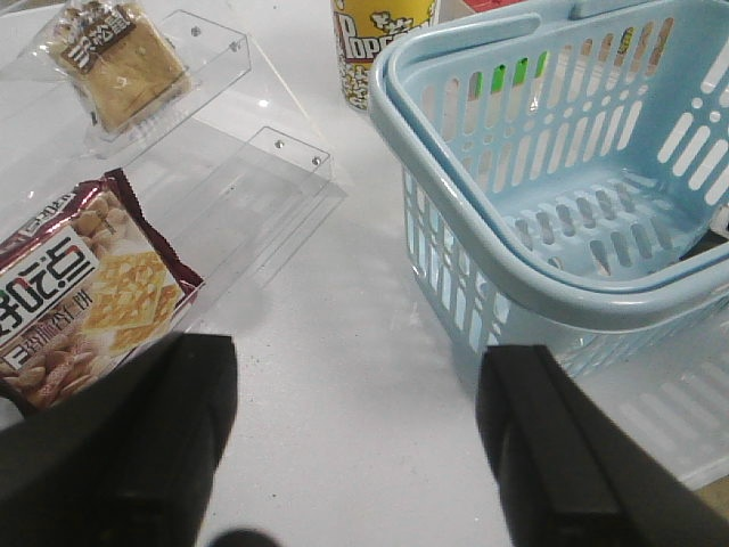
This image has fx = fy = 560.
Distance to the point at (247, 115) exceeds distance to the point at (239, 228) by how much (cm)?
10.1 cm.

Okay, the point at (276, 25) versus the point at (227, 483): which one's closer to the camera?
The point at (227, 483).

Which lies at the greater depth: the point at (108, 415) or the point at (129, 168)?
The point at (129, 168).

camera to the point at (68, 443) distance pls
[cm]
7.3 cm.

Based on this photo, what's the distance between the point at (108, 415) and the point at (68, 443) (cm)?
0.7 cm.

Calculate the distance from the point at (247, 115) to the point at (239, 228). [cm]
16.2 cm.

